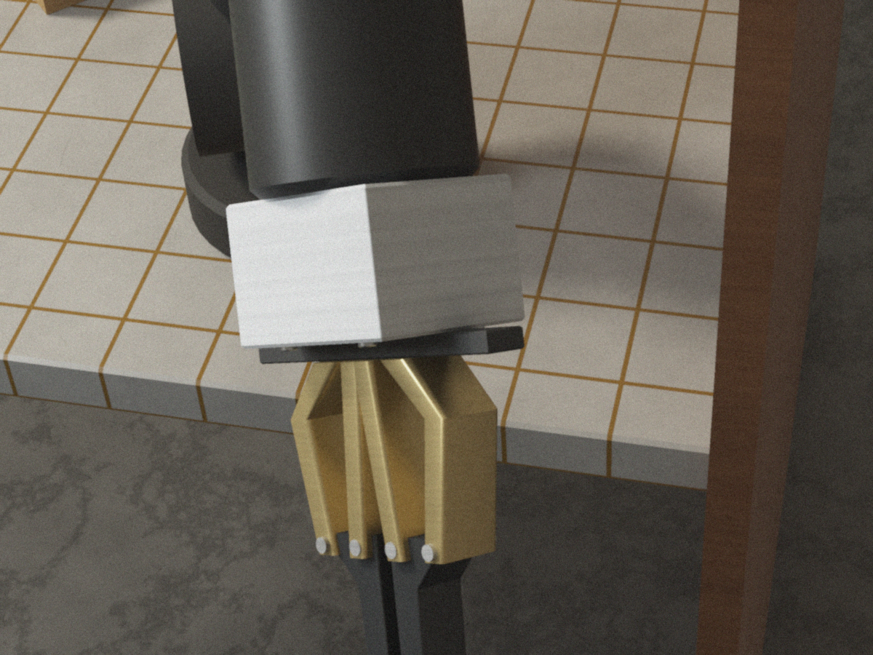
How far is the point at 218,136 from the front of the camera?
891 millimetres

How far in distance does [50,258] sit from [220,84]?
0.494 feet

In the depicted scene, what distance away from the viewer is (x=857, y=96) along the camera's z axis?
241.9 cm

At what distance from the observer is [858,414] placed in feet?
6.696

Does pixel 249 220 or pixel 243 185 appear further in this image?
pixel 243 185

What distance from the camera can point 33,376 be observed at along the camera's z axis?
91.7 cm

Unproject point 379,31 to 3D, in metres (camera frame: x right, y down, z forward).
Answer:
(-0.015, -0.076, 0.490)

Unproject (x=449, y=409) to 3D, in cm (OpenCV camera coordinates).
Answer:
(0.3, 2.1, 49.6)

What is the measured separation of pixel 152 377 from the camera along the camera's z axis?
89.8 cm

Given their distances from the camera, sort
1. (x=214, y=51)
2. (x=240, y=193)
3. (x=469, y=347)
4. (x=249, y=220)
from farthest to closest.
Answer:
1. (x=240, y=193)
2. (x=214, y=51)
3. (x=249, y=220)
4. (x=469, y=347)

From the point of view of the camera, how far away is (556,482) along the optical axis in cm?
199.8

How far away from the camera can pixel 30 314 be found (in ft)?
3.054

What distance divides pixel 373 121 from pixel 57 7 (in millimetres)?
663

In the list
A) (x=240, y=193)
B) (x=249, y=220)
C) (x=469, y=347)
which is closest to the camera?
(x=469, y=347)

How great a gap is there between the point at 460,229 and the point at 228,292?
1.459 feet

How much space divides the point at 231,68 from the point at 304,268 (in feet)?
1.250

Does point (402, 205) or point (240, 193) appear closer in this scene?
point (402, 205)

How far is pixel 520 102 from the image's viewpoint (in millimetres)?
1026

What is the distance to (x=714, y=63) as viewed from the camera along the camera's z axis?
3.413 feet

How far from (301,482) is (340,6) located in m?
1.553

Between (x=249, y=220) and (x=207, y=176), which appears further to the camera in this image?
(x=207, y=176)

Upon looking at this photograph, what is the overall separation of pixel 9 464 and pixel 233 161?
1.188 m

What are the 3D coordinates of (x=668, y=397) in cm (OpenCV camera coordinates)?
(10.5, 3.2, 86.9)
